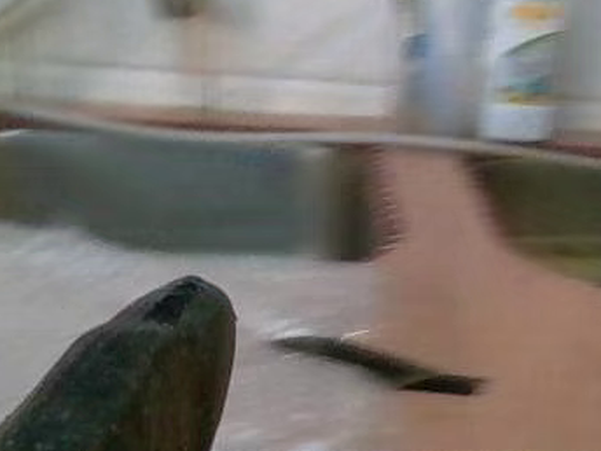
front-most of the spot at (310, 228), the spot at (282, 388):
The spot at (282, 388).
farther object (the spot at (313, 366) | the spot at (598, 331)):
The spot at (598, 331).
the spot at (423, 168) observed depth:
23.8 in.
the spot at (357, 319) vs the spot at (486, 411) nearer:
The spot at (486, 411).
